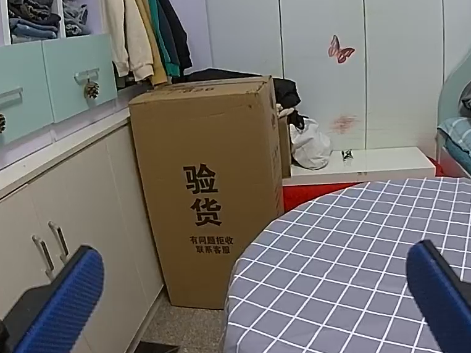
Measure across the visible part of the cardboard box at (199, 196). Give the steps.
Actual size ≈ 46.9 cm
Opposite edges: (146, 202), (281, 187)
Apparent size = √((281 - 146)² + (202 - 187)²) = 136 px
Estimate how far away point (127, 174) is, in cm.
121.0
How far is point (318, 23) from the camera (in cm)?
171.3
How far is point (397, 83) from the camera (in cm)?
173.6
